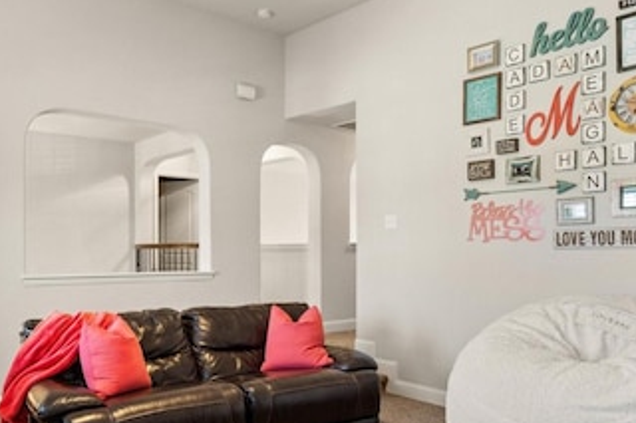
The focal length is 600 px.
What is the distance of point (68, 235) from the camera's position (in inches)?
317

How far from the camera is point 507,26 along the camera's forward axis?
14.7 ft

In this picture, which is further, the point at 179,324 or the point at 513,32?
the point at 513,32

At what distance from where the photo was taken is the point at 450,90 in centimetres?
477

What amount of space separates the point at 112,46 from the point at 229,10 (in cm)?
119

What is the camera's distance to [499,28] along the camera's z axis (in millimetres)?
4510

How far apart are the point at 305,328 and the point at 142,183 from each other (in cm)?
570

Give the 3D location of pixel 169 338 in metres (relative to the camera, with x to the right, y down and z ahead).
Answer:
(-0.90, 0.77, 3.52)

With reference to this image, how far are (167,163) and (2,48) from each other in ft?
16.2

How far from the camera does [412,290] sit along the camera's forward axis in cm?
492

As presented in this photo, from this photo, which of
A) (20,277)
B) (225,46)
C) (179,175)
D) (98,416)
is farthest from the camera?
(179,175)

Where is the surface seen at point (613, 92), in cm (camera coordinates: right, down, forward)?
(176, -71, 396)

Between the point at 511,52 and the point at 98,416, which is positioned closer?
the point at 98,416

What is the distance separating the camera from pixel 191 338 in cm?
368

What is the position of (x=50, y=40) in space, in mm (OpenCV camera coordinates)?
(-2089, -1326, 4556)

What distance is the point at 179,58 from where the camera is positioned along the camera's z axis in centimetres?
537

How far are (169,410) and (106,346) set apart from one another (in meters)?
0.49

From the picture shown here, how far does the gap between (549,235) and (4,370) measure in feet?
12.9

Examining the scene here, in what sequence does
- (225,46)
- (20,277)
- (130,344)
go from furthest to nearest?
(225,46) → (20,277) → (130,344)

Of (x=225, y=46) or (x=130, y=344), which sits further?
(x=225, y=46)

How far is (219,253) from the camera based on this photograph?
18.2 ft

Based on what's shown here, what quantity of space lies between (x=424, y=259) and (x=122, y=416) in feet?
9.34

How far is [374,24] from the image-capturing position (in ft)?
17.5
